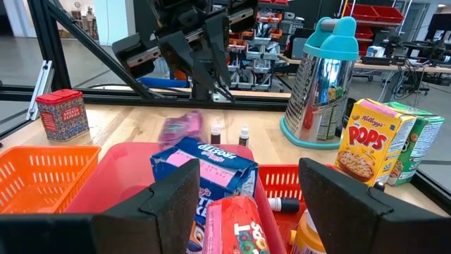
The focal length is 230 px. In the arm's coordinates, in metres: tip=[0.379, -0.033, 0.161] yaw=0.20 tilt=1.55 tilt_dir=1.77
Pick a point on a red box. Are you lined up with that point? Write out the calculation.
Red box: pixel (236, 226)
Spot straight below the gripper: (243, 218)
Offset right in the image ≈ -0.004 m
Offset up in the image ≈ -0.005 m
Image right, in the arm's axes = (cos(yaw), sin(yaw)) = (cos(0.20), sin(0.20)) = (0.980, 0.199)
Image up, in the arm's axes = (-sin(yaw), cos(yaw)) = (-0.199, 0.980)
Move = offset right · image right + offset up · image up = -0.004 · (0.980, 0.199) + (-0.005) · (-0.199, 0.980) = (-0.003, -0.006) m
New position = tip + move = (0.379, -0.033) + (-0.003, -0.006) = (0.376, -0.039) m
Length of the move = √((-0.003)² + (-0.006)²) = 0.007 m
Lined up (within 0.02 m)? 0.007 < 0.02, so yes
